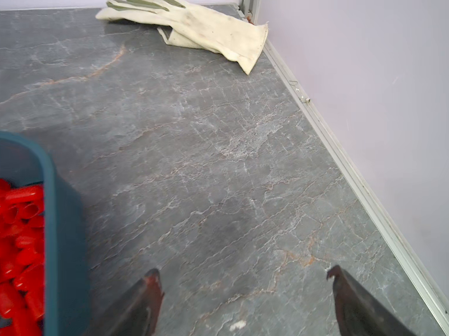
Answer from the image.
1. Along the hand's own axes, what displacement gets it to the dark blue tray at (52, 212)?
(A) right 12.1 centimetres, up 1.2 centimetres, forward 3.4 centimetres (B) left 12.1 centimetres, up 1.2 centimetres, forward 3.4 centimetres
B
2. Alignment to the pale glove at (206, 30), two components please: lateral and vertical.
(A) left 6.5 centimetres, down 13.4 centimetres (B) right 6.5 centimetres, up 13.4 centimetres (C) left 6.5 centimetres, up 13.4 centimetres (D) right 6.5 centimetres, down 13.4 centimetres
C
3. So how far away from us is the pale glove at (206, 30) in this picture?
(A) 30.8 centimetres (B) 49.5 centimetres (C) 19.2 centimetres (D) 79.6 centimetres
A
